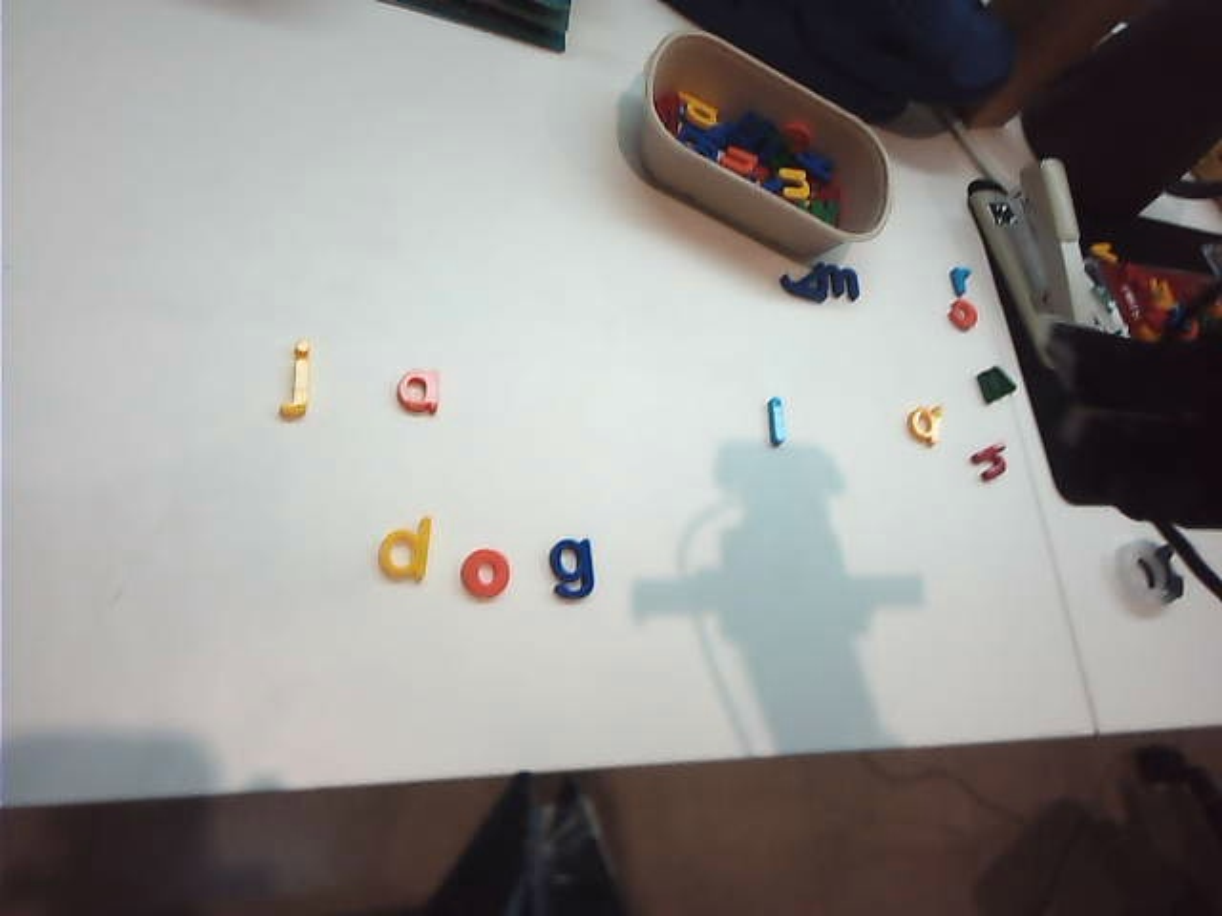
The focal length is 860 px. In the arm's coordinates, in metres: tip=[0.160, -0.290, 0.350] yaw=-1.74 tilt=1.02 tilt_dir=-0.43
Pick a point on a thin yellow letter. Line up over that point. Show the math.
Thin yellow letter: pixel (298, 380)
Spot straight below the gripper: (247, 877)
Error right in the image ≈ -0.041 m, ignoring height (the point only appears right of the landing spot because of the viewpoint)
Error up in the image ≈ 0.221 m
Image right, in the arm's axes = (cos(yaw), sin(yaw)) = (cos(-1.74), sin(-1.74)) = (-0.168, -0.986)
Image up, in the arm's axes = (-sin(yaw), cos(yaw)) = (0.986, -0.168)
Move = error right * image right + error up * image up = -0.041 * (-0.168, -0.986) + 0.221 * (0.986, -0.168) = (0.225, 0.003) m
New position = tip + move = (0.160, -0.290) + (0.225, 0.003) = (0.385, -0.287) m
Distance to move = sqrt(0.225^2 + 0.003^2) = 0.225 m
Lined up already (within 0.02 m)? 0.225 >= 0.02, so no
